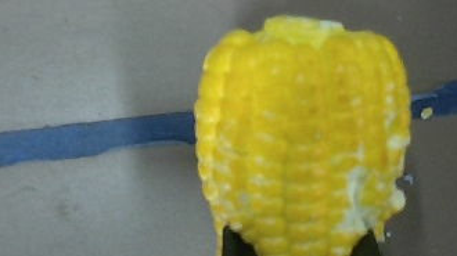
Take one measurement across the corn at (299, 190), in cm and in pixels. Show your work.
Real span ≈ 4.6 cm
Edges: (204, 190), (400, 190)
Span in the image = 400 - 204 = 196 px
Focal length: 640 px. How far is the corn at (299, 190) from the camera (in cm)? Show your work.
Depth = focal length × real span / span in the image = 640 × 4.6 / 196 = 15.0 cm
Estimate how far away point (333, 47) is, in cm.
14.9
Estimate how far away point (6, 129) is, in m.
0.190
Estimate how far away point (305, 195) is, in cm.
14.0
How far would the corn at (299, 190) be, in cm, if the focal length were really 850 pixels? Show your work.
Depth = focal length × real span / span in the image = 850 × 4.6 / 196 = 19.9 cm
